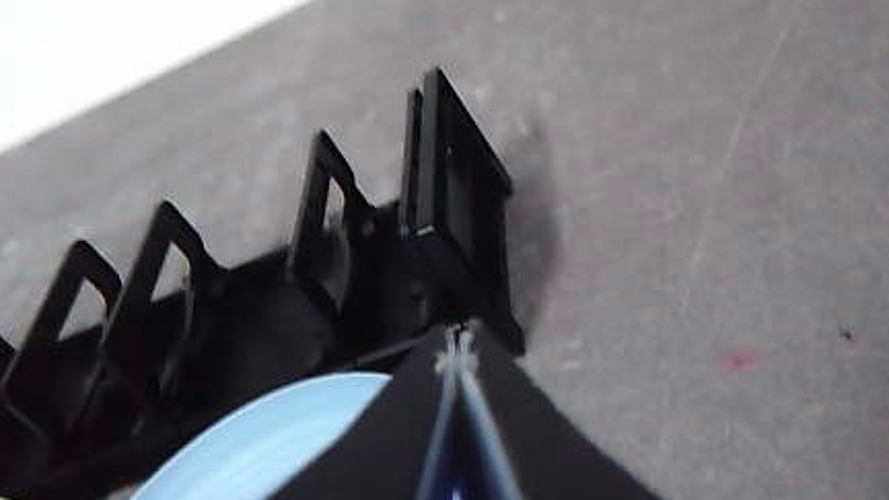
- the blue plate at (247,453) vertical misalignment, end effector frame: 7.0 inches down
- TCP approach distance the blue plate at (247,453): 8.1 inches
- the blue plate at (247,453) L/R of the jaws: Left
